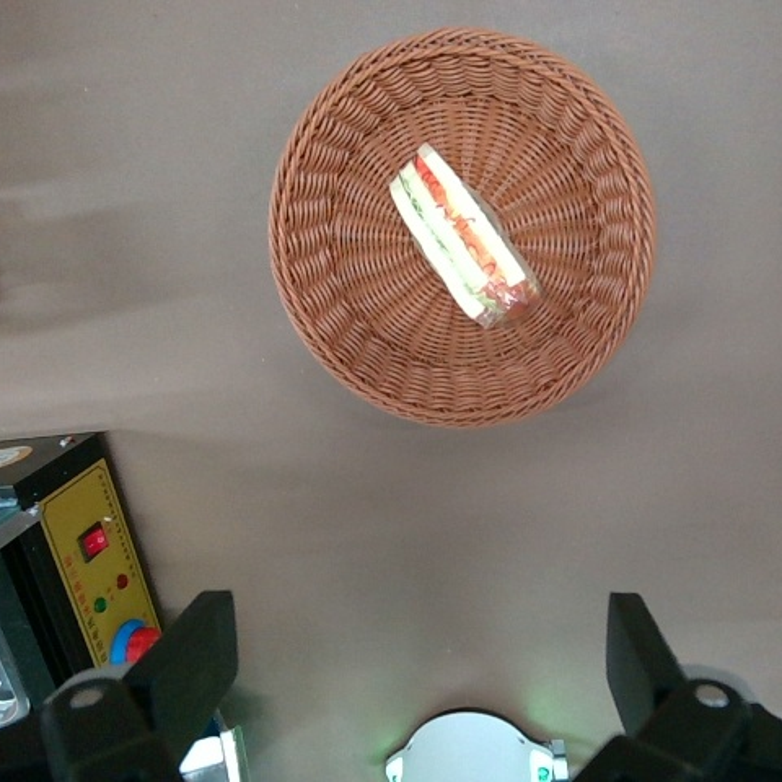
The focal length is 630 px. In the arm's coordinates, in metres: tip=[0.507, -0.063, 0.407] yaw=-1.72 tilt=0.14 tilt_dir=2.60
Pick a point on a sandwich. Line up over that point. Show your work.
Sandwich: pixel (466, 235)
Where the gripper would land: (480, 327)
Gap right in the image: about -0.007 m
Gap up in the image: about 0.079 m
Image right, in the arm's axes = (cos(yaw), sin(yaw)) = (cos(-1.72), sin(-1.72)) = (-0.149, -0.989)
Image up, in the arm's axes = (-sin(yaw), cos(yaw)) = (0.989, -0.149)
Move = gap right * image right + gap up * image up = -0.007 * (-0.149, -0.989) + 0.079 * (0.989, -0.149) = (0.079, -0.005) m
Target = tip + move = (0.507, -0.063) + (0.079, -0.005) = (0.586, -0.068) m
Length of the move = sqrt(0.079^2 + (-0.005)^2) = 0.079 m
Lined up before the move (within 0.02 m)? 0.079 >= 0.02, so no
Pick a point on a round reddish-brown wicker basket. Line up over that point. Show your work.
Round reddish-brown wicker basket: pixel (341, 325)
Where the gripper would land: (480, 327)
Gap right in the image: about -0.116 m
Gap up in the image: about 0.005 m
Image right, in the arm's axes = (cos(yaw), sin(yaw)) = (cos(-1.72), sin(-1.72)) = (-0.149, -0.989)
Image up, in the arm's axes = (-sin(yaw), cos(yaw)) = (0.989, -0.149)
Move = gap right * image right + gap up * image up = -0.116 * (-0.149, -0.989) + 0.005 * (0.989, -0.149) = (0.022, 0.114) m
Target = tip + move = (0.507, -0.063) + (0.022, 0.114) = (0.529, 0.051) m
Length of the move = sqrt(0.022^2 + 0.114^2) = 0.116 m
Lined up before the move (within 0.02 m)? 0.116 >= 0.02, so no
